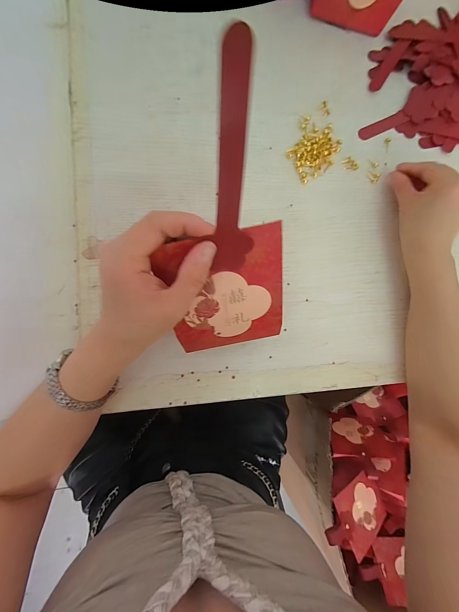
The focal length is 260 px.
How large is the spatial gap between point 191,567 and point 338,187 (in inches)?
16.23

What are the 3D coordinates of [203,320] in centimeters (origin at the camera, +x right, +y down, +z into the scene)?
(-2.3, 1.3, 23.0)

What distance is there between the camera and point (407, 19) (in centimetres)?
36.6

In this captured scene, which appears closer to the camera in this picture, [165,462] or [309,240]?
[309,240]

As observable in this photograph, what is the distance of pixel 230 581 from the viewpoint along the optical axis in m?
0.185

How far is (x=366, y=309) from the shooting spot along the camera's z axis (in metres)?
0.334

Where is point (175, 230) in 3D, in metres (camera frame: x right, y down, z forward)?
(-0.035, -0.049, 0.170)

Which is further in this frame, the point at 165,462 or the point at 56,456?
the point at 165,462

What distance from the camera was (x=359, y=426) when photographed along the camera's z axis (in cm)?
51.7

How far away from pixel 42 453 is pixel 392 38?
25.34 inches

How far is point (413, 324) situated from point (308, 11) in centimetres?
42.6

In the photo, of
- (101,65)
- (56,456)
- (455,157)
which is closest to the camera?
(56,456)

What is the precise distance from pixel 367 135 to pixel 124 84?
0.313 m

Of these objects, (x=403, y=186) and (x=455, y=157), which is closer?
(x=403, y=186)

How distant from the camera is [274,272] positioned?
0.212 m

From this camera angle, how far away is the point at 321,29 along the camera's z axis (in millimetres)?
346

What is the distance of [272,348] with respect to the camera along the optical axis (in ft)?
1.033

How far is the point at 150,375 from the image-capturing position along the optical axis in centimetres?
29.2

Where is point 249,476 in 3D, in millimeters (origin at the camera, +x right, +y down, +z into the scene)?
(33, 280, 425)

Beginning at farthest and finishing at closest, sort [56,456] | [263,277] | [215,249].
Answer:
[56,456] → [263,277] → [215,249]

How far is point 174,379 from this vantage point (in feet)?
0.976

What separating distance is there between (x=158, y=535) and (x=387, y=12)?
2.062ft

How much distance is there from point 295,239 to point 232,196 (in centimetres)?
18.5
